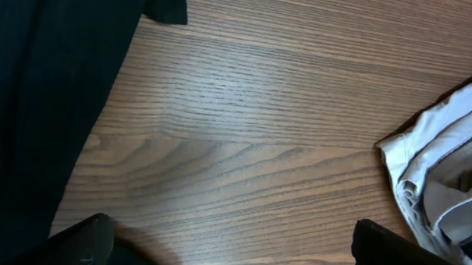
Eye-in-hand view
Input: To center the gripper on the black cloth located at (57, 39), go left or right?
Output: left
Input: What's the range from the camera to the black cloth located at (57, 39)? A rough figure will do.
Output: 18cm
